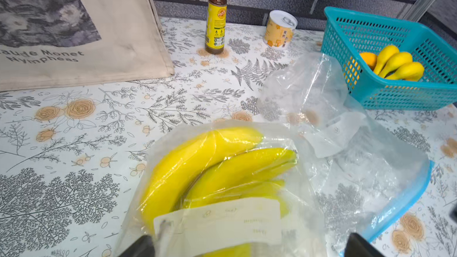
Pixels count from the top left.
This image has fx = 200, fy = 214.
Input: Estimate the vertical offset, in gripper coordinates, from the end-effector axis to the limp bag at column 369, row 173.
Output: Down: 14 cm.
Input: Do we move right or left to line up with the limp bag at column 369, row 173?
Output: Right!
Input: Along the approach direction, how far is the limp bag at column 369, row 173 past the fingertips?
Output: Approximately 23 cm.
